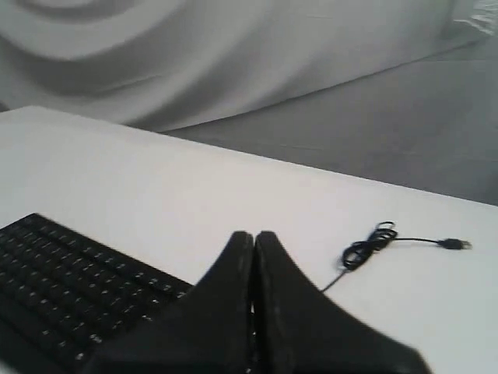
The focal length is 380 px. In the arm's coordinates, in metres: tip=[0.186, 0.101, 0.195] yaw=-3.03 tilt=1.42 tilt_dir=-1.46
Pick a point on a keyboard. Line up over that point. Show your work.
Keyboard: pixel (73, 292)
Going straight down, the gripper lands: below the image
Offset right in the image ≈ -0.174 m
Offset up in the image ≈ 0.194 m
Image right, in the arm's axes = (cos(yaw), sin(yaw)) = (cos(-3.03), sin(-3.03)) = (-0.994, -0.111)
Image up, in the arm's axes = (-sin(yaw), cos(yaw)) = (0.111, -0.994)
Move = offset right · image right + offset up · image up = -0.174 · (-0.994, -0.111) + 0.194 · (0.111, -0.994) = (0.194, -0.174) m
Goal = tip + move = (0.186, 0.101) + (0.194, -0.174) = (0.380, -0.073) m
Distance to move = √(0.194² + (-0.174)²) = 0.261 m
Lined up to begin with (within 0.02 m)? 0.261 ≥ 0.02, so no
